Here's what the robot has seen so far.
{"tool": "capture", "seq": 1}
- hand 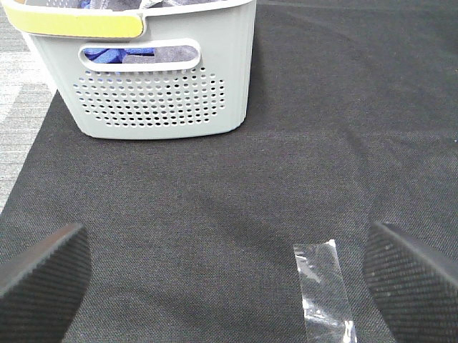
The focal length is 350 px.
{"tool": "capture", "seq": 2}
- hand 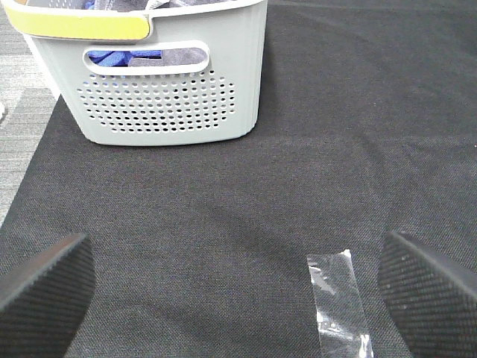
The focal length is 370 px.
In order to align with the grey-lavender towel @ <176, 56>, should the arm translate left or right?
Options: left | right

left

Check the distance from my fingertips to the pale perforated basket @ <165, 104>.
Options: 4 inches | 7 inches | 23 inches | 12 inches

12 inches

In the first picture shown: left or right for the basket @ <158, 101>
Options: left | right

left

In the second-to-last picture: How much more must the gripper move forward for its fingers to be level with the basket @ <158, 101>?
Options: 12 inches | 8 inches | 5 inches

12 inches

